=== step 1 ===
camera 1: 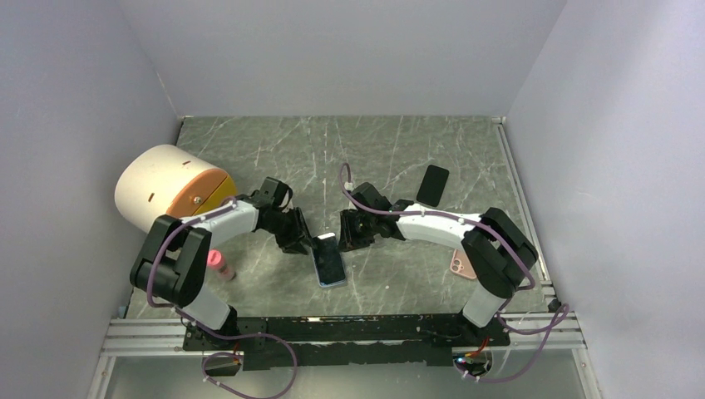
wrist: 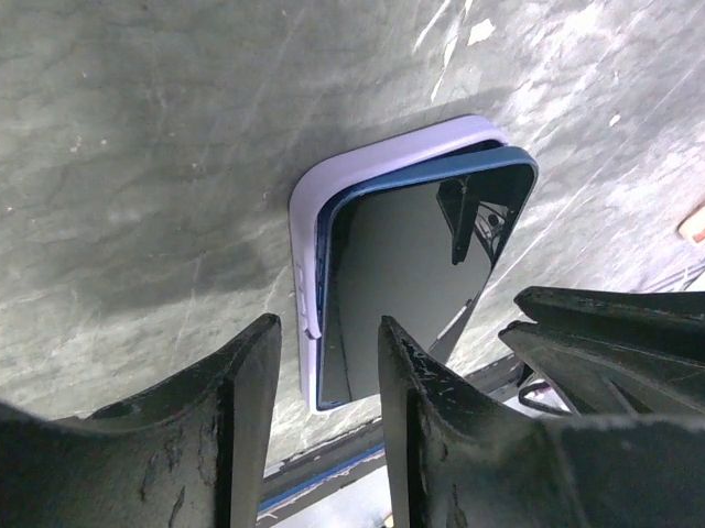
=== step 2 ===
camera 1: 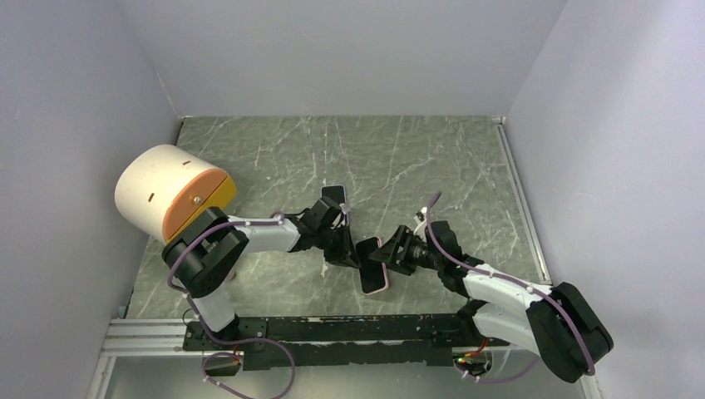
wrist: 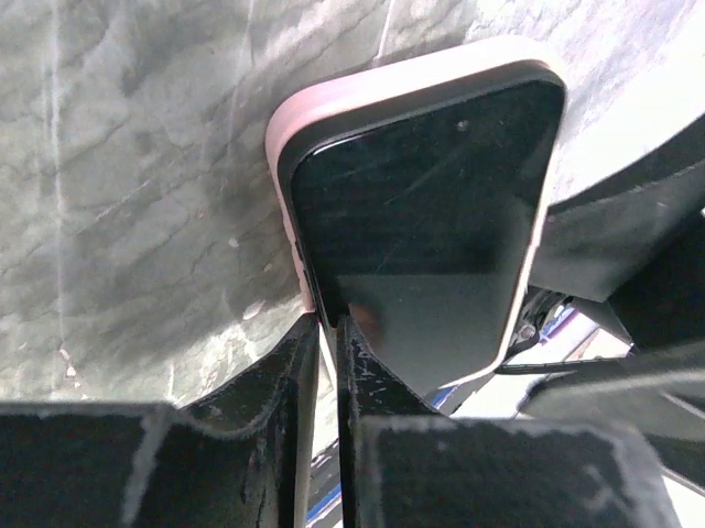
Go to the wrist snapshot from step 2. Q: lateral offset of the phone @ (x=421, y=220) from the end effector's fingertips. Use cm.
right: 2.6 cm
